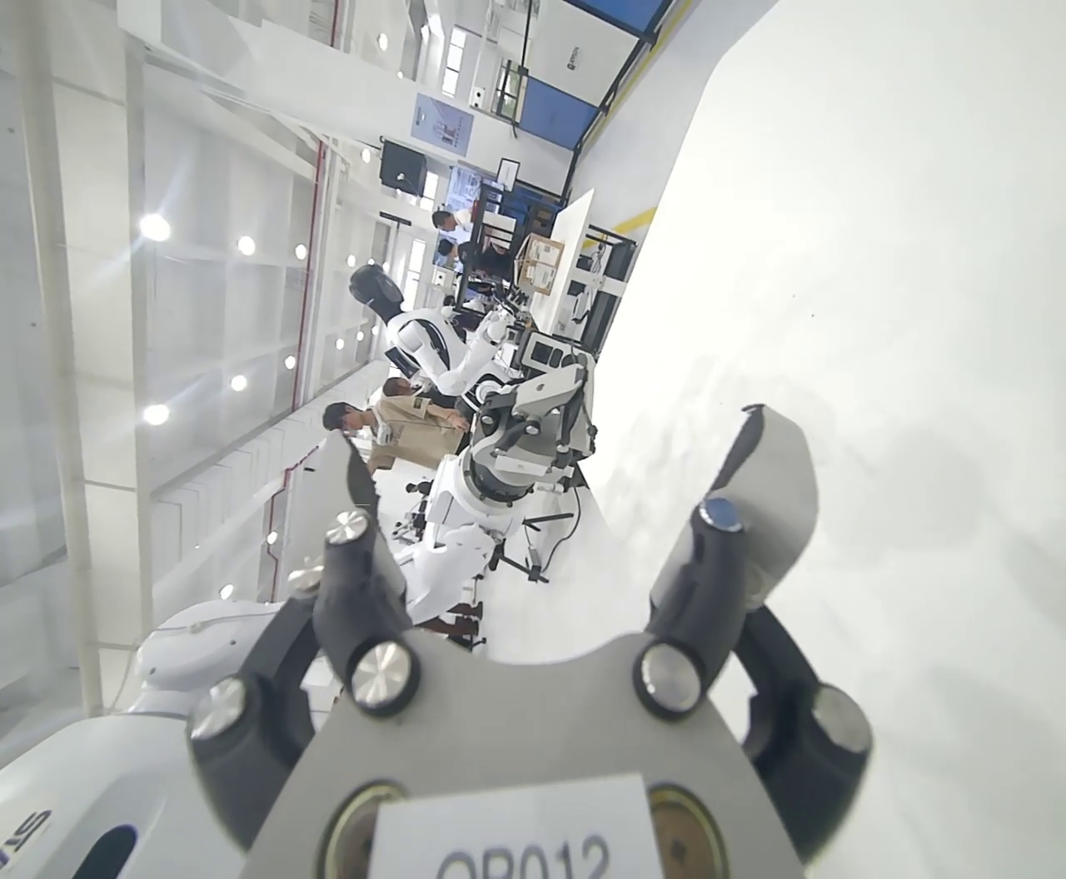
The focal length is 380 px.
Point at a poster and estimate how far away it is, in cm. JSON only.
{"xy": [445, 126], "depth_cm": 421.1}
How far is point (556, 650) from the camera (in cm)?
223.2
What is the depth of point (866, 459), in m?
0.196
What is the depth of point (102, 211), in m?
2.702
